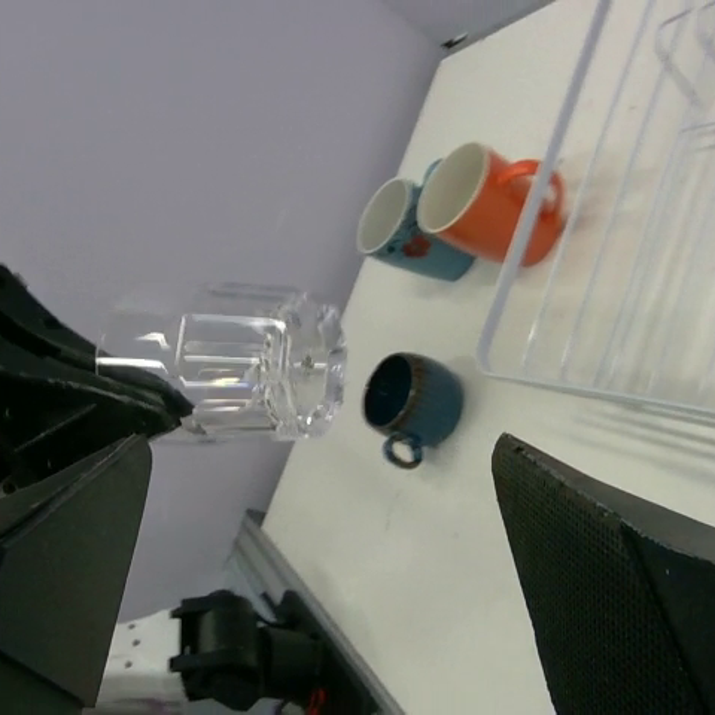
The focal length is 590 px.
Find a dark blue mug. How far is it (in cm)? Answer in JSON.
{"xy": [411, 393], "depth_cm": 50.3}
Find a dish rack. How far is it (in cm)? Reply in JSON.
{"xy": [657, 301], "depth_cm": 39.9}
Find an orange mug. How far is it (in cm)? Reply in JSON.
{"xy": [481, 200], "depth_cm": 45.1}
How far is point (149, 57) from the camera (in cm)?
68.7
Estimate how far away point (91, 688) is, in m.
0.113
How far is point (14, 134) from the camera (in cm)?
64.4
